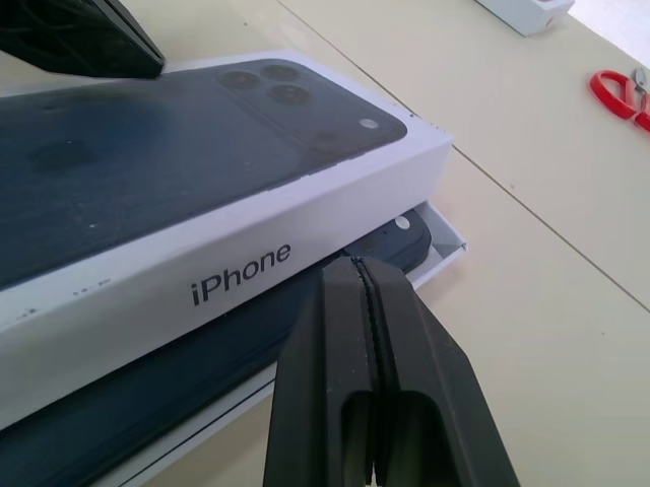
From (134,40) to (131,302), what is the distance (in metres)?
0.098

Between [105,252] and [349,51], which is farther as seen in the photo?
[349,51]

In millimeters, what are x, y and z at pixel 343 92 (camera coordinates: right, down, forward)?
(11, -66, 177)

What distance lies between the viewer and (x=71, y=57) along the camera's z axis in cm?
13.1

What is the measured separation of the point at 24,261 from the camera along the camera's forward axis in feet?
0.273

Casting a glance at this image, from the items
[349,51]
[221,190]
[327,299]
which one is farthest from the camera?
[349,51]

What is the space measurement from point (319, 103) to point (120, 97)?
73mm

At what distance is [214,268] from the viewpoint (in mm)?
101

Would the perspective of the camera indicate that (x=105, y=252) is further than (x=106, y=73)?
No

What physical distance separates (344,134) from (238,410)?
9.8cm

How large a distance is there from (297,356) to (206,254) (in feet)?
0.142

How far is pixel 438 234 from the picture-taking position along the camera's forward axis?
0.590ft

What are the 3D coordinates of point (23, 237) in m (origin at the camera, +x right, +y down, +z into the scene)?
(-0.065, -0.001, 0.088)

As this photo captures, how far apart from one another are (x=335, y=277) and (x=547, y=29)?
515mm

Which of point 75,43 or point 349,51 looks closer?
point 75,43

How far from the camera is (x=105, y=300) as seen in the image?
8.5 cm

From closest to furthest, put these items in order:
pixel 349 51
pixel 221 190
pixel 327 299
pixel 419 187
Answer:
pixel 327 299 < pixel 221 190 < pixel 419 187 < pixel 349 51

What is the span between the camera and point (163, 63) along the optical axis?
148mm

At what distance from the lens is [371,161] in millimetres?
134

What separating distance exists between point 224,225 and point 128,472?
64mm

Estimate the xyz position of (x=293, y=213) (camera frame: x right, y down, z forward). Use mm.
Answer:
(-7, -8, 110)

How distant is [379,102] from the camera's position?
17.4cm

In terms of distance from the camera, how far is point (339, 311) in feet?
0.226
